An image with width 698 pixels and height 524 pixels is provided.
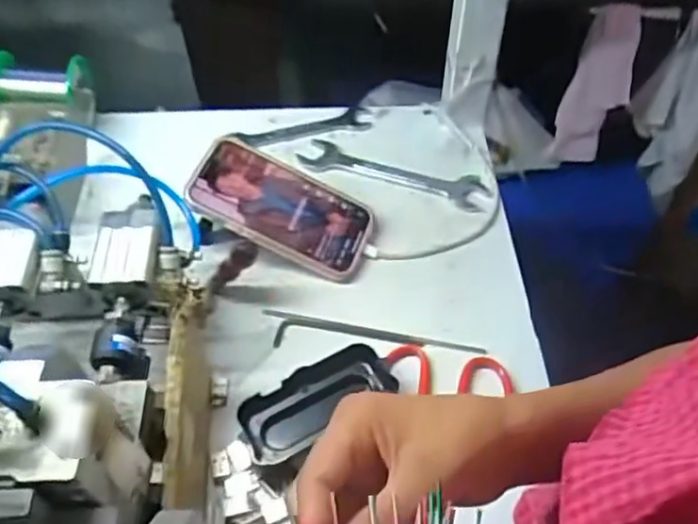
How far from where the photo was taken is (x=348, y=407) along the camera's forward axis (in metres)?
0.292

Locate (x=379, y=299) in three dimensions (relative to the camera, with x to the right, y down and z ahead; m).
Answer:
(0.024, 0.030, 0.510)

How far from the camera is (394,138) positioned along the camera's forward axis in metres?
0.627

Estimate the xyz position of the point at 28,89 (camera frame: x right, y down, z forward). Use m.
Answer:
(-0.290, -0.157, 0.586)

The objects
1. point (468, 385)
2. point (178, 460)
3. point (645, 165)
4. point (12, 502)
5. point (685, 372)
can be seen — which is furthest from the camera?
point (645, 165)

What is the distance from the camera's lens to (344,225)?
1.771 feet

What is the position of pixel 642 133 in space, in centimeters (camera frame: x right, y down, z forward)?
(49.0, -21.4, 103.1)

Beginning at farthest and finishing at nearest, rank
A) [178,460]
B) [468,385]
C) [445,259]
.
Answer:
[445,259]
[468,385]
[178,460]

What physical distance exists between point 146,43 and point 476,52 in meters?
1.634

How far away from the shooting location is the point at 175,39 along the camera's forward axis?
1887 mm

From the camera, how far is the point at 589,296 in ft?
3.835

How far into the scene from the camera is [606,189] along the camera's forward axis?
3.532 ft

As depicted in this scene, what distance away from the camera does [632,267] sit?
3.757 ft

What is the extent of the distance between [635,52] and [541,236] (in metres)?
0.343

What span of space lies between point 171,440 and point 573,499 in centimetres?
20.7

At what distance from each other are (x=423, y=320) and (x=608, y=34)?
1.968 feet

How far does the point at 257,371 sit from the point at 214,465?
0.078 m

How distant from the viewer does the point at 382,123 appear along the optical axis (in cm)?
64.3

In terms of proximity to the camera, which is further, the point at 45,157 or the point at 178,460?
the point at 45,157

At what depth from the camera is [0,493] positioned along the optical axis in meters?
0.243

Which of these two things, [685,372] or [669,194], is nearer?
[685,372]

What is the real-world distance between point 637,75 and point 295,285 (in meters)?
0.691

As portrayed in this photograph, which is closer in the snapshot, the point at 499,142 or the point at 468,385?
the point at 468,385
